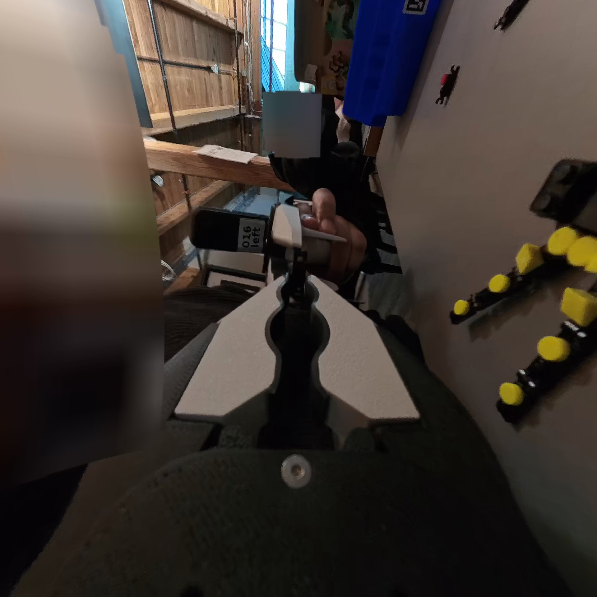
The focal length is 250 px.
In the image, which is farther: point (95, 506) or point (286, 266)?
point (286, 266)

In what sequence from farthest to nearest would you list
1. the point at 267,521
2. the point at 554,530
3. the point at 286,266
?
the point at 286,266
the point at 554,530
the point at 267,521

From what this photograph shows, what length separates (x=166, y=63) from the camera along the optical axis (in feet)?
11.365

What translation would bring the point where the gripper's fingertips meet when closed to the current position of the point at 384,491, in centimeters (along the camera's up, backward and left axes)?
(-5.1, 10.5, -1.6)

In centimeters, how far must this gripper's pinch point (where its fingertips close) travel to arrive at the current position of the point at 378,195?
104.7

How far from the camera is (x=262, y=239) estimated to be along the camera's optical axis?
29.4cm

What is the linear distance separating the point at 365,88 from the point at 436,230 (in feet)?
1.107

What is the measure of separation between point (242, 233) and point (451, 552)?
0.281 m

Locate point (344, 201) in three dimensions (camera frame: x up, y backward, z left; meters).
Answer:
(0.408, -1.056, -0.193)

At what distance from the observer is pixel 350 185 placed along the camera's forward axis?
40.57 inches

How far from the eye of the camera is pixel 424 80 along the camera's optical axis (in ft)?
1.094

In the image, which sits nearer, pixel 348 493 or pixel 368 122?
pixel 348 493

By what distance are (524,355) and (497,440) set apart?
1.49 inches

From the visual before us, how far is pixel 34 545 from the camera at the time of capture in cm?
15.5

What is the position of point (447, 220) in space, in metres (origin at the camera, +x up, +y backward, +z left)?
(0.059, -0.191, -0.114)

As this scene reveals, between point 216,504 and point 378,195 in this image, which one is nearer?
point 216,504

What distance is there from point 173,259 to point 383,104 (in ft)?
14.358

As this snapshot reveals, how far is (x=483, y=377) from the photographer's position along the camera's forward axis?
12.1cm

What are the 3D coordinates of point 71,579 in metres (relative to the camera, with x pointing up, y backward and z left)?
(-0.042, -0.038, 0.034)

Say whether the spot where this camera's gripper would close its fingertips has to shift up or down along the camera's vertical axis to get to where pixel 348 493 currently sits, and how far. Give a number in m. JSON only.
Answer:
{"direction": "down", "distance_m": 0.051}

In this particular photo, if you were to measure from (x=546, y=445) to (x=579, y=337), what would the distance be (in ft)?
0.129

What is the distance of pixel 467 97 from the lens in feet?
0.645

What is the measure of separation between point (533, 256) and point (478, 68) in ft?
0.627

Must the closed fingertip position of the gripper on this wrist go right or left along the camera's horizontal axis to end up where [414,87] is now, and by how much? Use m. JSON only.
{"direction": "right", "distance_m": 0.179}

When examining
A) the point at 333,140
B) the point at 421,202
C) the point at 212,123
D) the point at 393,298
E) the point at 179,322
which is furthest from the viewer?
the point at 212,123

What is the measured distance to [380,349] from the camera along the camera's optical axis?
8.4 cm

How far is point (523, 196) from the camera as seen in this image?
0.387ft
